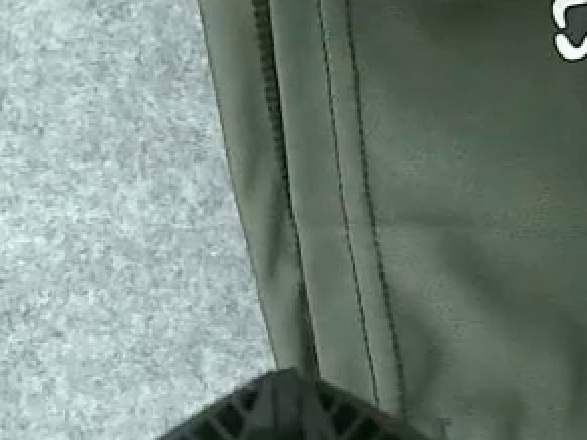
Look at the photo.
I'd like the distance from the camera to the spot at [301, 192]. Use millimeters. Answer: approx. 209 mm
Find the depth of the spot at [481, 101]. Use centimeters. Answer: approx. 20.5 cm
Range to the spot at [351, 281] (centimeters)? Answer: approx. 20.9 cm
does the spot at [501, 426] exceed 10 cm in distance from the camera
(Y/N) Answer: Y
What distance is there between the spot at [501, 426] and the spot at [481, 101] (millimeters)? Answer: approx. 73 mm
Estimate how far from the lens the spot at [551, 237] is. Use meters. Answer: approx. 0.207 m
